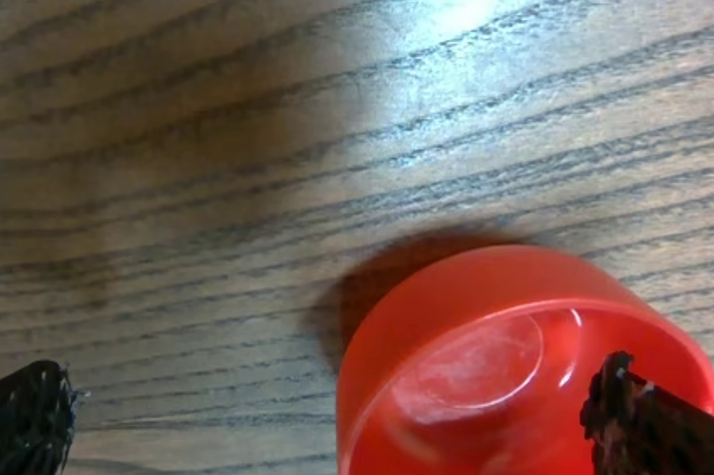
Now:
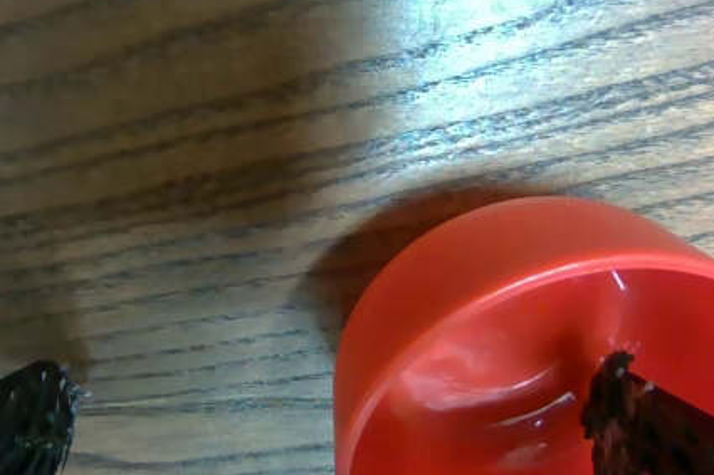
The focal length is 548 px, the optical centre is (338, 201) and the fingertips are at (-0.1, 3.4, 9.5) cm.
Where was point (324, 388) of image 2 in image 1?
[329, 405]
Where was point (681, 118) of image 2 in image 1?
[627, 177]
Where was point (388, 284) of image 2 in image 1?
[382, 319]
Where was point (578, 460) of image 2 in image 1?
[547, 467]
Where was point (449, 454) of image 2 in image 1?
[436, 461]
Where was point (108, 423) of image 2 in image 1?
[143, 436]
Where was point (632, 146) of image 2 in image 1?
[587, 200]
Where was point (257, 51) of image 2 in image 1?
[275, 126]
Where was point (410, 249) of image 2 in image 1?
[400, 289]
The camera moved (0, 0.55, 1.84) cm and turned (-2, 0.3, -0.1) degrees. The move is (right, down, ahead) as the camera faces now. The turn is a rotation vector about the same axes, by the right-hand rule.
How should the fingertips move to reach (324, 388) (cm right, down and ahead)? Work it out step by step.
Same point in image 1: (329, 405)
Lens distortion: small
Corrected for the turn = (329, 405) rotated by (2, -0.3, 0.1) degrees = (326, 383)
Shift in y = 383 - 388 = -5 px, too small to triangulate
Estimated depth ≈ 10.3 cm
Right of the camera = (x - centre x) · depth / focal length = (324 - 338) · 10.3 / 548 = -0.3 cm
Down from the camera = (y - centre y) · depth / focal length = (388 - 201) · 10.3 / 548 = 3.5 cm
From the fingertips = (right, down, depth) - fingertips = (-0.3, 3.5, 10.3) - (-0.1, 3.4, 9.5) = (-0.2, 0.1, 0.8) cm
Between the fingers? maybe
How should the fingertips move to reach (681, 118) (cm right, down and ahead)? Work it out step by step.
Same point in image 1: (627, 177)
Lens distortion: small
Corrected for the turn = (627, 177) rotated by (2, -0.3, 0.1) degrees = (624, 158)
Shift in x = 624 - 681 = -57 px
Pixels from centre = 624 - 338 = 286 px
Depth = (focal length · move right - pixels from centre · move ahead) / shift = (548 · 0 - 286 · 1.84) / (-57) = (0 - 526.24) / (-57) = -526.24 / (-57) = 9.2 cm
Right of the camera = (x - centre x) · depth / focal length = (681 - 338) · 9.2 / 548 = 5.8 cm
Down from the camera = (y - centre y) · depth / focal length = (118 - 201) · 9.2 / 548 = -1.4 cm
From the fingertips = (right, down, depth) - fingertips = (5.8, -1.4, 9.2) - (-0.1, 3.4, 9.5) = (5.9, -4.8, -0.3) cm
Between the fingers? no
